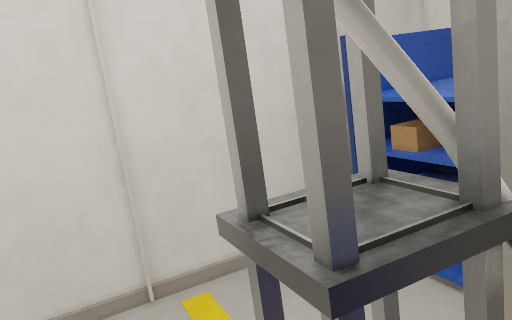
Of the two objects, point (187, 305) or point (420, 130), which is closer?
point (420, 130)

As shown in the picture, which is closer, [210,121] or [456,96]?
[456,96]

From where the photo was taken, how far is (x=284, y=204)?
114.8 cm

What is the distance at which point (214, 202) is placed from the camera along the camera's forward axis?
12.952ft

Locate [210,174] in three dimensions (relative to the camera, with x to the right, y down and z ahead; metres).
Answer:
(-0.411, 0.131, 3.896)

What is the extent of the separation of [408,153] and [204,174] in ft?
5.704

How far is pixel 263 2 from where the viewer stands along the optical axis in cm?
391.7

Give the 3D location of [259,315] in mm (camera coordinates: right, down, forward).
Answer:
(9, 418, 1159)

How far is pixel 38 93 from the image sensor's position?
320.8cm

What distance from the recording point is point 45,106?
3.239 meters

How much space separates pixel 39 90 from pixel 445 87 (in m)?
3.157

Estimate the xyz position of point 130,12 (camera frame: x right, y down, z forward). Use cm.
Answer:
(-99.6, -117.1, 342.3)

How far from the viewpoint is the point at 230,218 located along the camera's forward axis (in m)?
1.127

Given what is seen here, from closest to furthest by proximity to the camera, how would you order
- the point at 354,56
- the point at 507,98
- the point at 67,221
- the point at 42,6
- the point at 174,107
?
the point at 354,56 < the point at 507,98 < the point at 42,6 < the point at 67,221 < the point at 174,107

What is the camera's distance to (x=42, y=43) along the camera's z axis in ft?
10.430

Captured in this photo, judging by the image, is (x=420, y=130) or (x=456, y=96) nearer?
(x=456, y=96)

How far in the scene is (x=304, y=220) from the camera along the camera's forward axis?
3.401 feet

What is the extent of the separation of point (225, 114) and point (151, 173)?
8.952 ft

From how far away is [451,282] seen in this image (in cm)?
336.1

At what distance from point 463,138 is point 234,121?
1.680 feet

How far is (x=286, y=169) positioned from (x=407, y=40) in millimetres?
1654

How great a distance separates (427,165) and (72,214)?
3326 mm

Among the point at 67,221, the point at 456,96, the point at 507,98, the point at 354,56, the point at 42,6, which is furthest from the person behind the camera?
the point at 67,221
